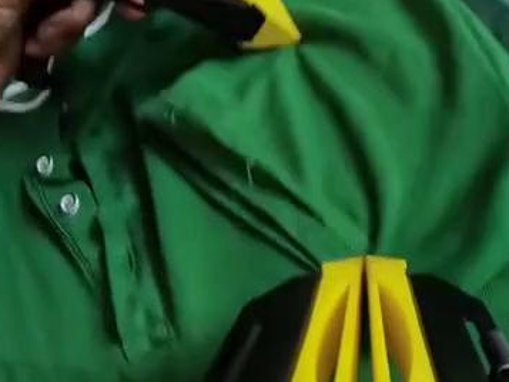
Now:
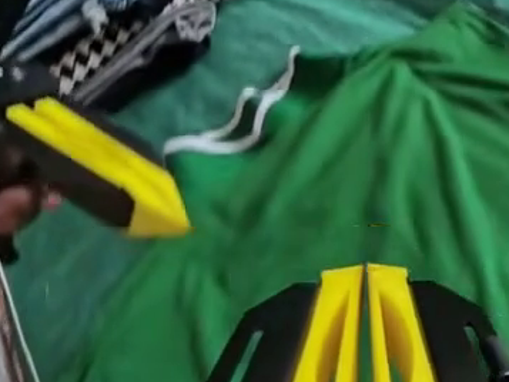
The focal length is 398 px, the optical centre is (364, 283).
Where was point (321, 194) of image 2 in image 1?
[57, 186]
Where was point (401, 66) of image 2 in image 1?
out of view
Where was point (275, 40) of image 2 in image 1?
out of view
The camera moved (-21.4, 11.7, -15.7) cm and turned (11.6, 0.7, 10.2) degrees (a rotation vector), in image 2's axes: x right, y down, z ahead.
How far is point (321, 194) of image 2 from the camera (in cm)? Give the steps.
In image 1: (57, 186)
Lens distortion: too large to triangulate
Depth by eye ~ 42.4 cm
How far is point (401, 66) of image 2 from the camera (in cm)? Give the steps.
In image 1: out of view, so can't triangulate
Depth by eye ~ 48.7 cm
